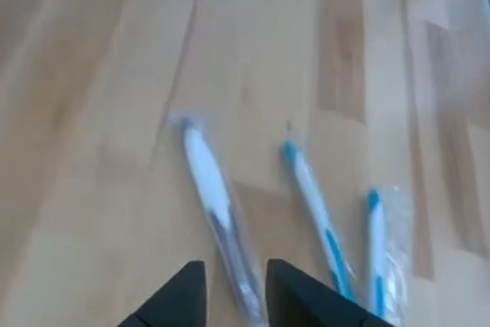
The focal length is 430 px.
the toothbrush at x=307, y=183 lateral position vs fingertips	right by 2 inches
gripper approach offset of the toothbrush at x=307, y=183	5 inches
